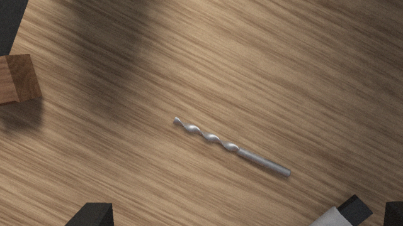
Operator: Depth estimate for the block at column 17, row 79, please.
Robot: The depth is 15.2 cm.
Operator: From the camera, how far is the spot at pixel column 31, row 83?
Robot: About 16.2 cm.
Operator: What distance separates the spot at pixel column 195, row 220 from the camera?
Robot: Looks like 18.0 cm.
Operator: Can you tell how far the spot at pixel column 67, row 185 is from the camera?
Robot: The depth is 18.1 cm.
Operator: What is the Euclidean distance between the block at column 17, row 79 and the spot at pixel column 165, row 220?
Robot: roughly 10.4 cm
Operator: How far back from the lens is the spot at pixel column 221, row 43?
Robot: About 15.9 cm.
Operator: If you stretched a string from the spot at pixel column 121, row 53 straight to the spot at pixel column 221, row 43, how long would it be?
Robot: roughly 5.0 cm
